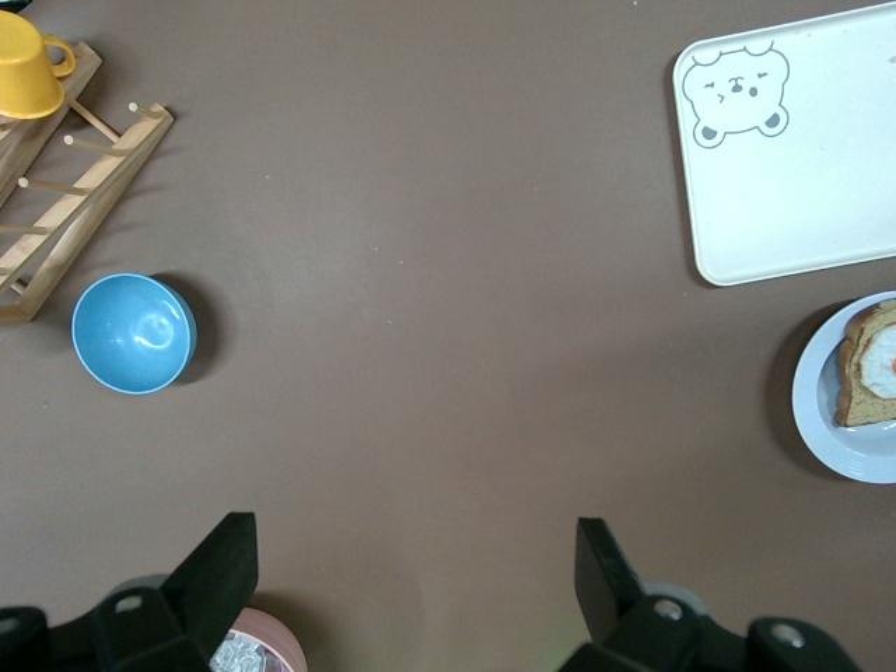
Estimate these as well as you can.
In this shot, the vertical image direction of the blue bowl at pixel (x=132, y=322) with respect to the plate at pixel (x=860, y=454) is up.
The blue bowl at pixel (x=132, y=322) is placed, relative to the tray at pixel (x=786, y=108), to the left in this shot.
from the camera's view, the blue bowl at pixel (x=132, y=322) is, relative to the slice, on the left.
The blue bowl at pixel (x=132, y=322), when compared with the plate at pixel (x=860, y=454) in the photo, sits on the left.
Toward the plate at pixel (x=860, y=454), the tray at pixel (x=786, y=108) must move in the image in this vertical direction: down.
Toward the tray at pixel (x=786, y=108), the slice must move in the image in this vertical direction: up.
